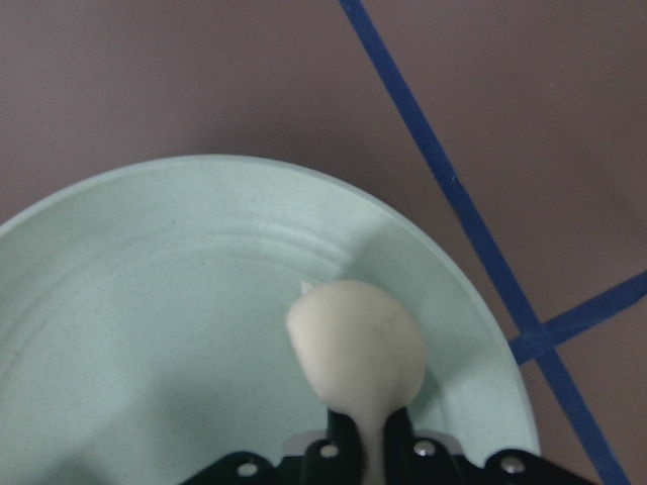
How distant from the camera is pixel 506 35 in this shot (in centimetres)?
22.5

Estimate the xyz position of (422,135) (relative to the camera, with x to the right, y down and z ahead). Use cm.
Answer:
(4.1, -4.6, 20.4)

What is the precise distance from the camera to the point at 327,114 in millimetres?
202

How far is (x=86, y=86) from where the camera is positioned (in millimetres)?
193

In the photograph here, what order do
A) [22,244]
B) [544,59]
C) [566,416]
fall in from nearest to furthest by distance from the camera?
[22,244], [566,416], [544,59]

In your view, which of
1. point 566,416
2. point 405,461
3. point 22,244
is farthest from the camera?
point 566,416

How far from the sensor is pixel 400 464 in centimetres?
11.0

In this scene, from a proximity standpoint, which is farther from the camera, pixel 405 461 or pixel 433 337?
pixel 433 337

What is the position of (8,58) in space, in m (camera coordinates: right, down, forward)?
(-0.132, -0.076, 0.192)

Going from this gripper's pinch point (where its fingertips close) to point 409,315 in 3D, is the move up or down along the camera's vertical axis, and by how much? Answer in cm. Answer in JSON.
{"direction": "up", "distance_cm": 3.4}

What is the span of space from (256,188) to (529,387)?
0.414 ft

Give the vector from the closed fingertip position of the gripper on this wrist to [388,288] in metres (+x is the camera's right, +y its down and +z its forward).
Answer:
(0.010, -0.041, 0.009)

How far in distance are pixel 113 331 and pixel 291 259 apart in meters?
0.07

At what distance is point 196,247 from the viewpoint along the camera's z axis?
171mm

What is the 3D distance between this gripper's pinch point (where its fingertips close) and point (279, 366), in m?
0.03

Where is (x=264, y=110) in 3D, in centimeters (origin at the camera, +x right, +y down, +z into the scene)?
(-2.7, -5.6, 19.9)

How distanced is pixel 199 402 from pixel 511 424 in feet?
0.34

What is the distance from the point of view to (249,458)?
0.353 ft

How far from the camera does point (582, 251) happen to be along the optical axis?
19.6 cm

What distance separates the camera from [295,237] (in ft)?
0.57

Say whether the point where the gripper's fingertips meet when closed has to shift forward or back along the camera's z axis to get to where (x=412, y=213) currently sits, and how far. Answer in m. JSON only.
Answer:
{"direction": "forward", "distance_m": 0.032}

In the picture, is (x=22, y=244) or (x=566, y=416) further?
(x=566, y=416)

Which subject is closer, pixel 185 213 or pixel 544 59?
pixel 185 213

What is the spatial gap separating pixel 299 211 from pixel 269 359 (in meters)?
0.05

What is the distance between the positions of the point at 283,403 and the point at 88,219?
9.1cm

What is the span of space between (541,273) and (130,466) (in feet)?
0.55

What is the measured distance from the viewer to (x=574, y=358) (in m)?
0.18
